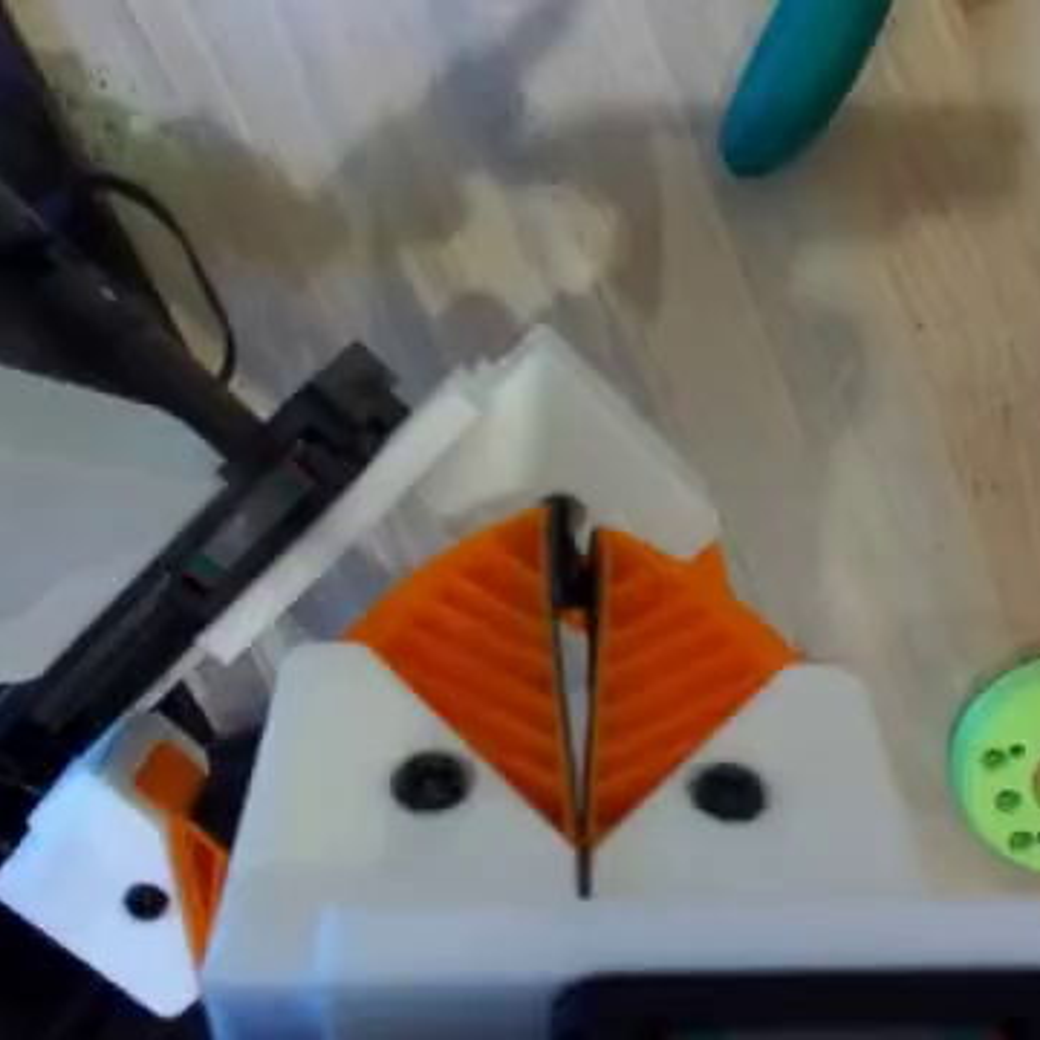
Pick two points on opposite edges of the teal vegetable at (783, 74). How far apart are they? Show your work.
Actual size ≈ 3.0 cm
Endpoints: (749, 58), (841, 101)
Size in pixels = √((841 - 749)² + (101 - 58)²) = 102 px
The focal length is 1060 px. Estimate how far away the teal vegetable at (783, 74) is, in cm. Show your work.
Depth = focal length · actual size / size in pixels = 1060 · 3.0 / 102 = 31.2 cm
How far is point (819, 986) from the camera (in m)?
0.102
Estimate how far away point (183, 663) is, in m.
0.216
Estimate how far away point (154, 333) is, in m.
0.219
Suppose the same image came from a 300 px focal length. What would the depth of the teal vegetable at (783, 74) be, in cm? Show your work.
Depth = focal length · actual size / size in pixels = 300 · 3.0 / 102 = 8.8 cm
